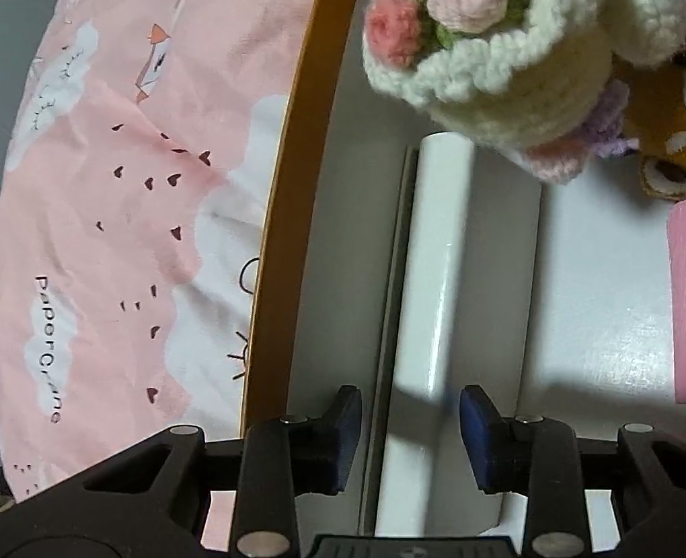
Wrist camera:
distance camera to point (46, 89) (m)	0.653
depth to point (154, 138) (m)	0.369
range to point (63, 149) (m)	0.527
true distance point (63, 149) to point (79, 7) (m)	0.390
closer one (point (231, 189), point (170, 460))	point (170, 460)
viewer distance to point (79, 7) (m)	0.704
point (258, 195) distance from lens (m)	0.294
